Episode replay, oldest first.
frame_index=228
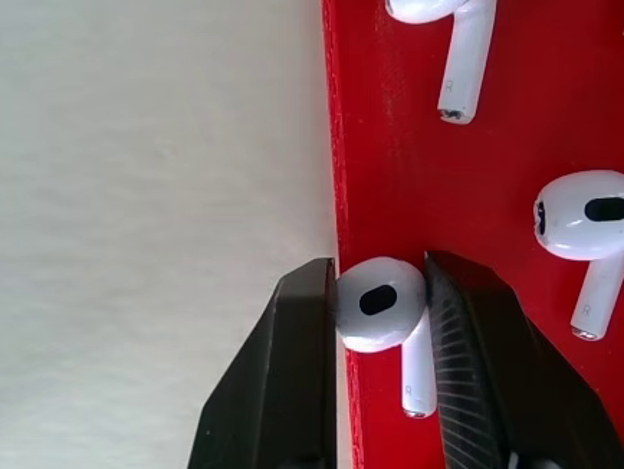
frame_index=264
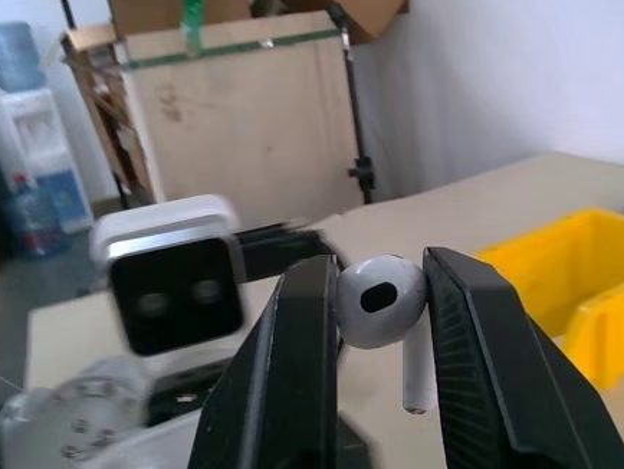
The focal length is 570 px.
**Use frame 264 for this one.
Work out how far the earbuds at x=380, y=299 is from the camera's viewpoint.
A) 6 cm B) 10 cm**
B

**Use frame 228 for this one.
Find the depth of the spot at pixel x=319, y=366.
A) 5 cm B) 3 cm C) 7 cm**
C

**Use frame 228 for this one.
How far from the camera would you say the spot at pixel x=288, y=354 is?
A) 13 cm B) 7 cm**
B

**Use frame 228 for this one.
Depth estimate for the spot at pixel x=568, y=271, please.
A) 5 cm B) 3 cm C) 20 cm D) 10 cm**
D

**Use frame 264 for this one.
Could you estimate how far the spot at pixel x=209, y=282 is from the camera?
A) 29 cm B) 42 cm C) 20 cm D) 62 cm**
C

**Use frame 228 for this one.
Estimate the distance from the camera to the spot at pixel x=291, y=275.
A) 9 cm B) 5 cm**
A

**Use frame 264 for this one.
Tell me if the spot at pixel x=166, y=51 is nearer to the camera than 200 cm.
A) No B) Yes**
B

